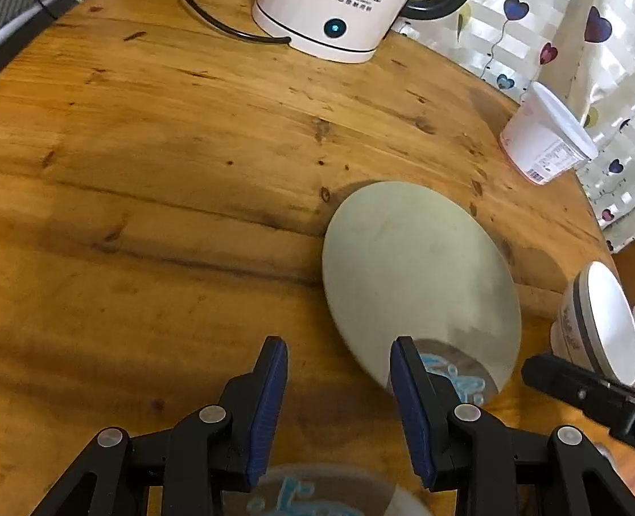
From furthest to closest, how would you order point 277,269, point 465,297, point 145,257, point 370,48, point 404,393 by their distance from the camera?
point 370,48, point 465,297, point 277,269, point 145,257, point 404,393

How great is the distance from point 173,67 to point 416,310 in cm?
24.3

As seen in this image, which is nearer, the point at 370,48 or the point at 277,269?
the point at 277,269

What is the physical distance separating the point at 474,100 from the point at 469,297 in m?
0.328

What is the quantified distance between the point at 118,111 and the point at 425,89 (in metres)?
0.323

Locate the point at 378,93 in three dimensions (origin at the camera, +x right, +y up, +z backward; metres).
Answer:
(0.057, 0.159, -0.307)

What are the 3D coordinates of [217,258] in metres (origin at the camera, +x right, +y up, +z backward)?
(-0.051, 0.000, -0.172)

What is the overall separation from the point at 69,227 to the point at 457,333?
0.228 m

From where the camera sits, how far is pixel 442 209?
23.3 cm

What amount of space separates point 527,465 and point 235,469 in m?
0.066

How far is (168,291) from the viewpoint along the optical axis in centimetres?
15.5

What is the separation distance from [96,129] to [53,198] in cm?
5.5

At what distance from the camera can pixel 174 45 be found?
0.233 meters

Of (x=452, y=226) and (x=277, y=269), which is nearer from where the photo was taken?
(x=277, y=269)

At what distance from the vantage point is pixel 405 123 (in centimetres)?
29.8

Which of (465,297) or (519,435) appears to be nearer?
(519,435)

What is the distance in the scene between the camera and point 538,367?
158 millimetres

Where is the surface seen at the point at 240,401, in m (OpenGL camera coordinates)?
(-0.020, -0.037, -0.084)

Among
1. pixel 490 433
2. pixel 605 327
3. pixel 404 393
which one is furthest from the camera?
pixel 605 327

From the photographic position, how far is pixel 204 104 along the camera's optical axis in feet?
0.705

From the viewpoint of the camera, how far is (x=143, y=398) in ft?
0.423

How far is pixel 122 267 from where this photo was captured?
150mm

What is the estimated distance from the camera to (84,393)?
0.119 meters
